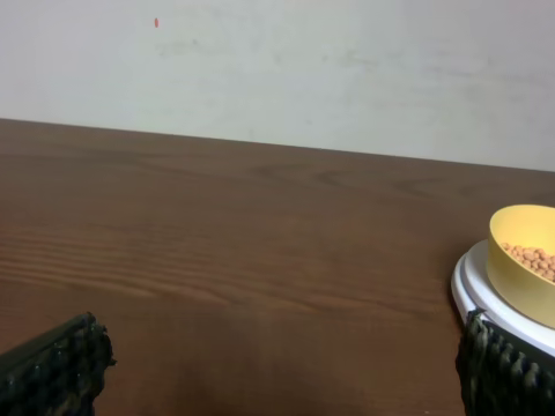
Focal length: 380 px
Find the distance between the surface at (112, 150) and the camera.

21.3 in.

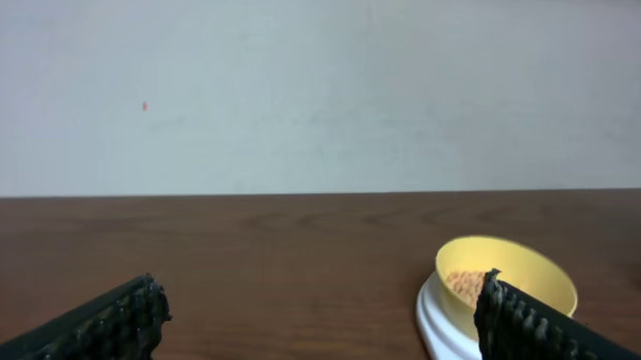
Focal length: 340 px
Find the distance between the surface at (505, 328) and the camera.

3.3 in.

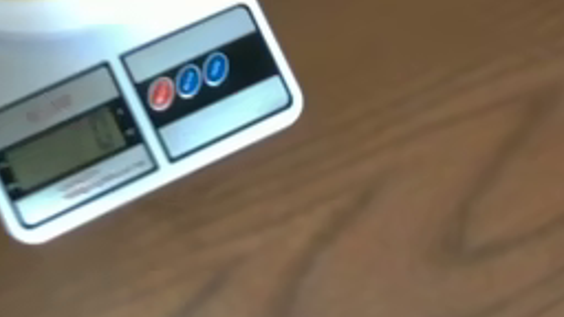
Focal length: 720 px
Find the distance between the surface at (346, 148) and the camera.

14.5 in.

